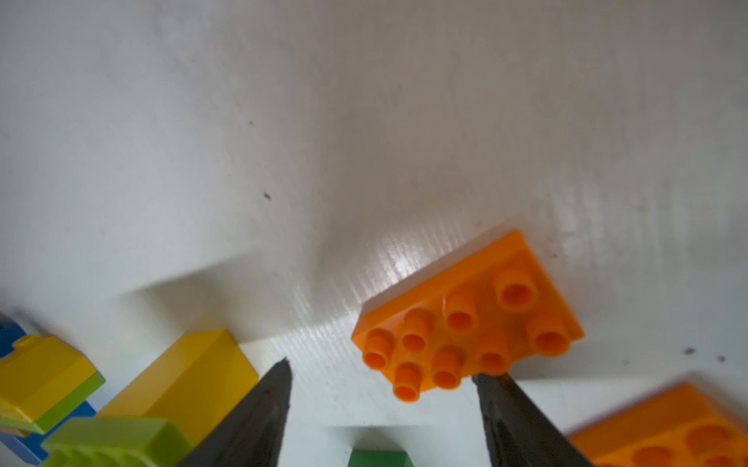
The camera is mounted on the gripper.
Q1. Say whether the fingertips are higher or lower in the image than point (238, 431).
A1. Higher

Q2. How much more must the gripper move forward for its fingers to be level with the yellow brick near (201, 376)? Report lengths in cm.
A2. 0.8 centimetres

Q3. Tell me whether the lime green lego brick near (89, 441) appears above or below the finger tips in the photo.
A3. Below

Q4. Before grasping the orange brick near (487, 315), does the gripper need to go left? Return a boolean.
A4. False

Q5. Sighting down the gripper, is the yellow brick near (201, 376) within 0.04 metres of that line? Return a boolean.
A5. False

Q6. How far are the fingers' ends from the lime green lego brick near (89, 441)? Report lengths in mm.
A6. 97 millimetres

